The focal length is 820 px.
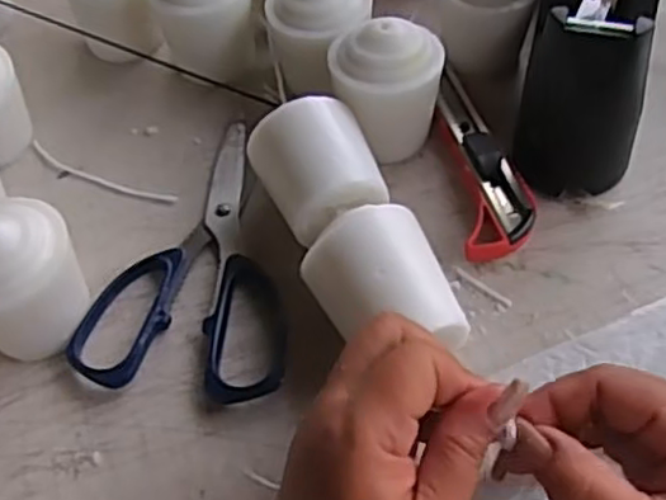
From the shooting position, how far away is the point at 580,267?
0.396 meters

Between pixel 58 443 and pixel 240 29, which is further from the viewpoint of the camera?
pixel 240 29

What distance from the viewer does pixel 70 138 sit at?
47.2 centimetres

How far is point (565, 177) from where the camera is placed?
1.335ft

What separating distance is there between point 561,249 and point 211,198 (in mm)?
181

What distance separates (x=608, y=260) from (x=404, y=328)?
0.150 metres

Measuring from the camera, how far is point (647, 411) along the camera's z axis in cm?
27.2

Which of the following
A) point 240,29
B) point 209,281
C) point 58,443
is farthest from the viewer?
point 240,29

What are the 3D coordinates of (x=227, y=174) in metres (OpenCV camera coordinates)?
(-0.056, -0.041, 0.441)

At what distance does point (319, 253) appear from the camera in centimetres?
35.5

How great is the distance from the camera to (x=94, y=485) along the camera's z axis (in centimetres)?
35.2

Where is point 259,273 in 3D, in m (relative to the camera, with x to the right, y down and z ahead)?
(-0.035, 0.011, 0.401)

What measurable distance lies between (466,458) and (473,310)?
12.0 centimetres

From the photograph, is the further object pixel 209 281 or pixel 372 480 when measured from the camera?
pixel 209 281

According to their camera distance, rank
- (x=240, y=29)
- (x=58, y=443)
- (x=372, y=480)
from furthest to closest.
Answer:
(x=240, y=29) → (x=58, y=443) → (x=372, y=480)

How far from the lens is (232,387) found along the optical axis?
367mm

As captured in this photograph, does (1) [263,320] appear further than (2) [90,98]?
No

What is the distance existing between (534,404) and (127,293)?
207 millimetres

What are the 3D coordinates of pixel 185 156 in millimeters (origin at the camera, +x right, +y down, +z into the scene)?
(-81, -52, 456)

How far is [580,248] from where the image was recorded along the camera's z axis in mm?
402

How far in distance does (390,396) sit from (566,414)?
2.56 inches

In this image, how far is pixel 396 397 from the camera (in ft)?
0.890

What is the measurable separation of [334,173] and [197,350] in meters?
0.103
